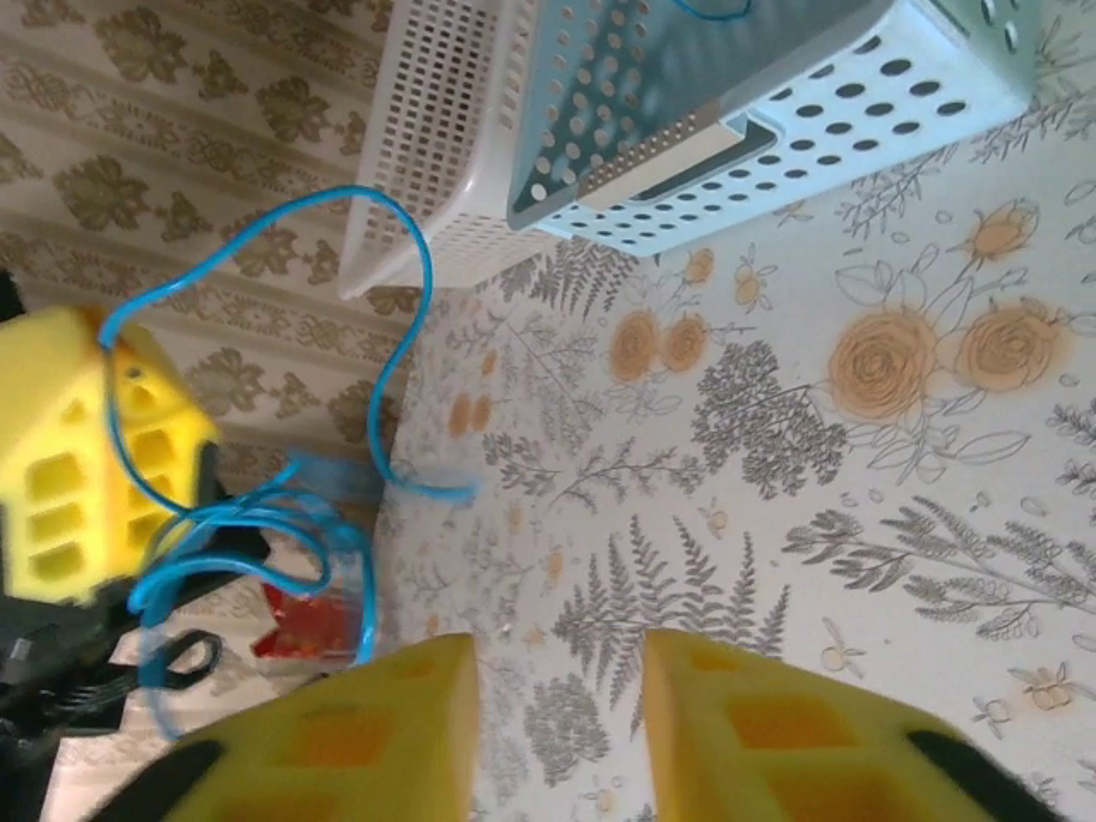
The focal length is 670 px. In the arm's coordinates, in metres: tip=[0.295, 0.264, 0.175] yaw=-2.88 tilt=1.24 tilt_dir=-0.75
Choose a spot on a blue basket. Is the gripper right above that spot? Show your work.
Blue basket: pixel (675, 127)
Spot straight below the gripper: (1082, 698)
Gap right in the image ≈ -0.023 m
Gap up in the image ≈ 0.178 m
Image right, in the arm's axes = (cos(yaw), sin(yaw)) = (cos(-2.88), sin(-2.88)) = (-0.966, -0.259)
Image up, in the arm's axes = (-sin(yaw), cos(yaw)) = (0.259, -0.966)
Move = gap right × image right + gap up × image up = -0.023 × (-0.966, -0.259) + 0.178 × (0.259, -0.966) = (0.068, -0.166) m
New position = tip + move = (0.295, 0.264) + (0.068, -0.166) = (0.363, 0.098) m
Length of the move = √(0.068² + (-0.166)²) = 0.179 m
Lined up (within 0.02 m)? 0.179 ≥ 0.02, so no
